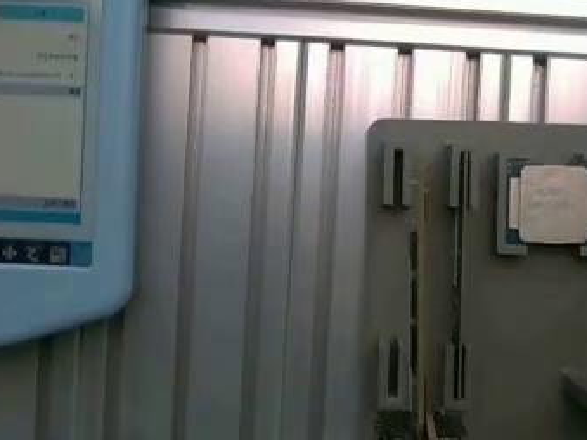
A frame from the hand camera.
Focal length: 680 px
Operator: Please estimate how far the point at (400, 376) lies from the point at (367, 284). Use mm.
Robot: The segment joining the point at (400, 376) and the point at (367, 284) has a length of 55 mm.
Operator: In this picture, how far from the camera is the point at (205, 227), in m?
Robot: The point at (205, 227) appears at a camera distance of 0.40 m.
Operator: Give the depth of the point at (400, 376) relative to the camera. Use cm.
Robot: The distance from the camera to the point at (400, 376) is 38 cm.
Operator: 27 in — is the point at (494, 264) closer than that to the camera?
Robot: yes
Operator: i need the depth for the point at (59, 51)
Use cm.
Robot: Seen from the camera, the point at (59, 51) lies at a depth of 38 cm.
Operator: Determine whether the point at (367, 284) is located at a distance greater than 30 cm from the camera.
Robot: yes
